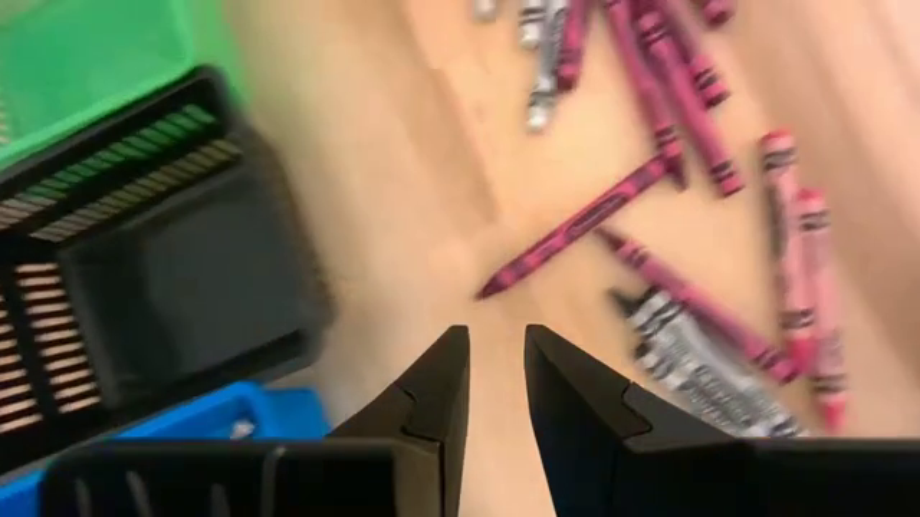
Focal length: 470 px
**Vertically, in the gripper's view, how far is the dark maroon wax crayon near (581,224) from the jaws' center line?**
4 mm up in the tool frame.

**The dark maroon wax crayon near (581,224), relative to the gripper: left side or right side?**
The answer is right.

**After a 35 mm push forward along its pointing axis, is the end effector still shy of the dark maroon wax crayon near (581,224)? True or false?**
True.

